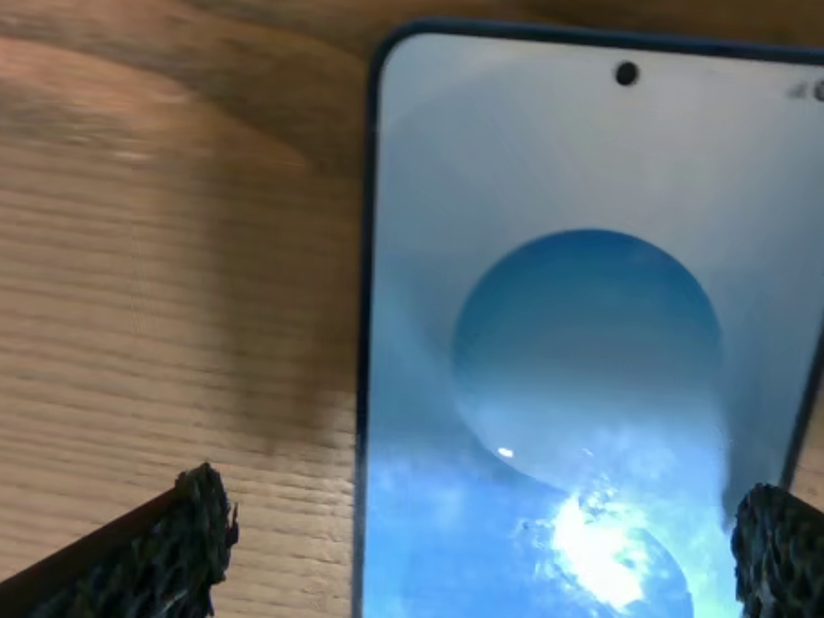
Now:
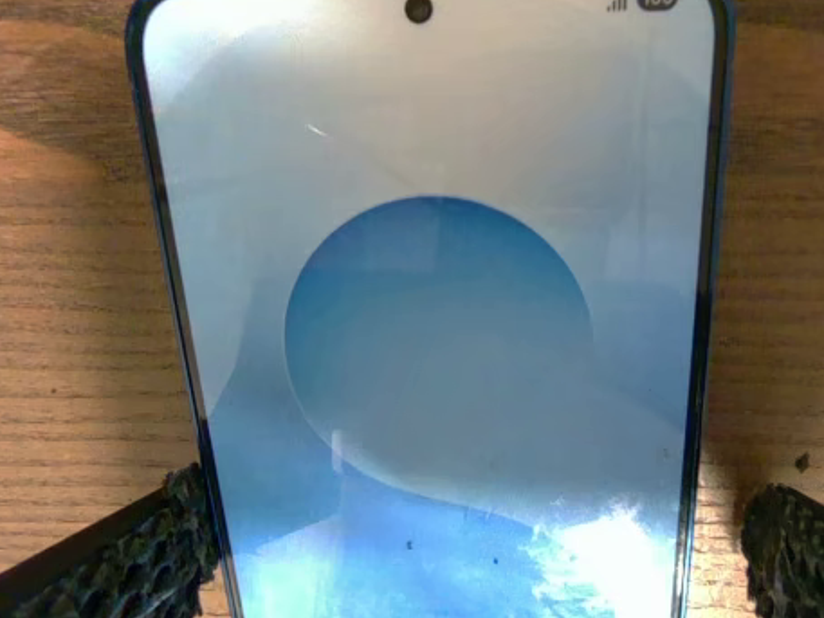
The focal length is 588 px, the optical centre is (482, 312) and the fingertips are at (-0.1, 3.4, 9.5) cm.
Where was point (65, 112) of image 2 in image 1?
[289, 110]
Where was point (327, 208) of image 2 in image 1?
[515, 227]
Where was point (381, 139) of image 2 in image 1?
[575, 178]
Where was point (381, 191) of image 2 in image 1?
[566, 221]
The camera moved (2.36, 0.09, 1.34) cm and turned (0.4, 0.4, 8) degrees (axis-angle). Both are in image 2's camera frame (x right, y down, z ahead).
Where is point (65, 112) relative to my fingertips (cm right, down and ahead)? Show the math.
In image 1: (289, 110)
Lens distortion: small
Corrected for the turn = (289, 110) rotated by (-0.4, -0.4, -8) degrees = (259, 143)
Disparity in x = 259 - 65 = 194 px
Pixels from centre = 259 - 482 = -223 px
Depth = (focal length * move right - pixels from centre * move ahead) / disparity = (588 * 2.36 - (-223) * 1.34) / 194 = (1387.68 - (-298.82)) / 194 = 1686.5 / 194 = 8.7 cm
Right of the camera = (x - centre x) * depth / focal length = (65 - 482) * 8.7 / 588 = -6.2 cm
Down from the camera = (y - centre y) * depth / focal length = (112 - 312) * 8.7 / 588 = -3.0 cm
From the fingertips = (right, down, depth) - fingertips = (-6.2, -3.0, 8.7) - (-0.1, 3.4, 9.5) = (-6.1, -6.4, -0.8) cm
Would closing now pinch that exact spot? no
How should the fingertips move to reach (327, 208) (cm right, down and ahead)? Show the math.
In image 1: (515, 227)
Lens distortion: small
Corrected for the turn = (515, 227) rotated by (-0.4, -0.4, -8) degrees = (499, 228)
Disparity in x = 499 - 327 = 172 px
Pixels from centre = 499 - 482 = 17 px
Depth = (focal length * move right - pixels from centre * move ahead) / disparity = (588 * 2.36 - 17 * 1.34) / 172 = (1387.68 - 22.78) / 172 = 1364.9 / 172 = 7.9 cm
Right of the camera = (x - centre x) * depth / focal length = (327 - 482) * 7.9 / 588 = -2.1 cm
Down from the camera = (y - centre y) * depth / focal length = (208 - 312) * 7.9 / 588 = -1.4 cm
From the fingertips = (right, down, depth) - fingertips = (-2.1, -1.4, 7.9) - (-0.1, 3.4, 9.5) = (-2.0, -4.8, -1.6) cm
Would closing now pinch that exact spot? no
